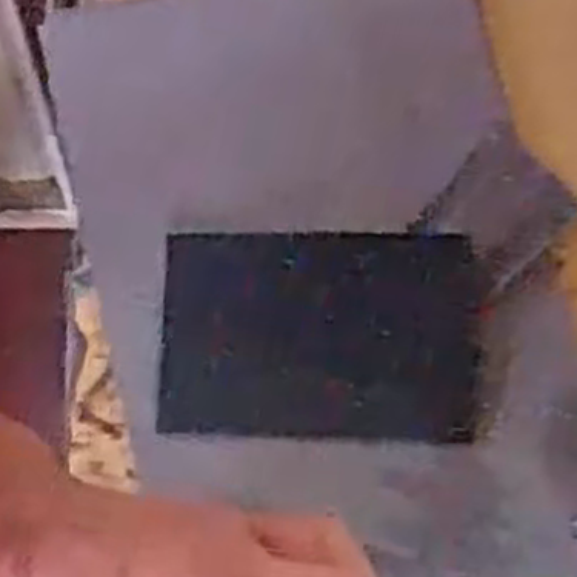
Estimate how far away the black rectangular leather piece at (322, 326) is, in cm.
52.5
